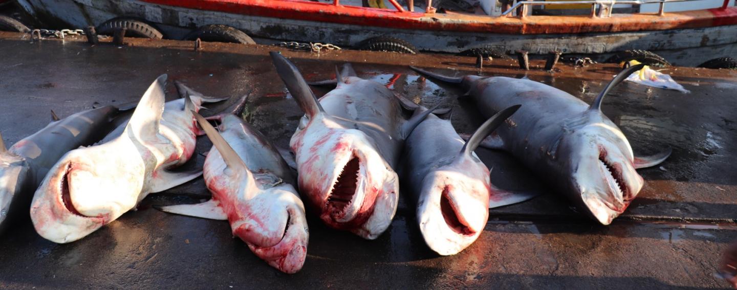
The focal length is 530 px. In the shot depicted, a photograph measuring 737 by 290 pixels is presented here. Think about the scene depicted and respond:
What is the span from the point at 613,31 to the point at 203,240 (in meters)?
7.49

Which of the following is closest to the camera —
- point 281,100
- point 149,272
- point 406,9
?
point 149,272

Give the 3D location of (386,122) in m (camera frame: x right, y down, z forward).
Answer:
(0.14, -0.17, 4.08)

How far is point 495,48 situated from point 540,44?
724 mm

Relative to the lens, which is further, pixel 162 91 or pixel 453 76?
pixel 453 76

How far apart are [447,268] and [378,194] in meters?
0.56

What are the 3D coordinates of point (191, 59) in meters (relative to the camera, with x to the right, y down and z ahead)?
(-2.33, -1.13, 6.96)

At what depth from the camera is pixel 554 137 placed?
3.82 meters

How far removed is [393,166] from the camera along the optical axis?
11.6 ft

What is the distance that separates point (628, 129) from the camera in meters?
5.01

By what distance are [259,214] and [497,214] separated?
1.58 metres

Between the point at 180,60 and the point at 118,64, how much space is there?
75cm

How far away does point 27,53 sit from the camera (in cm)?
696

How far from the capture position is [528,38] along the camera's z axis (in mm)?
8336

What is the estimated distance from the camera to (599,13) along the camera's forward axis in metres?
8.36

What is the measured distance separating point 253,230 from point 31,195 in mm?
1511

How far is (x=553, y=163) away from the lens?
366cm

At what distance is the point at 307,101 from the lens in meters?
3.87

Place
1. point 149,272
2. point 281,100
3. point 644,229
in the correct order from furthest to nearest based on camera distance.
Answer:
point 281,100 > point 644,229 > point 149,272

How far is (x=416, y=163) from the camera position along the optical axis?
11.9 feet

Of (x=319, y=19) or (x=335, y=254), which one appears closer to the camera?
(x=335, y=254)

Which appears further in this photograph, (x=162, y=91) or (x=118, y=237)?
(x=162, y=91)

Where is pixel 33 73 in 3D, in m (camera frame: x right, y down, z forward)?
(-3.91, -0.83, 6.15)
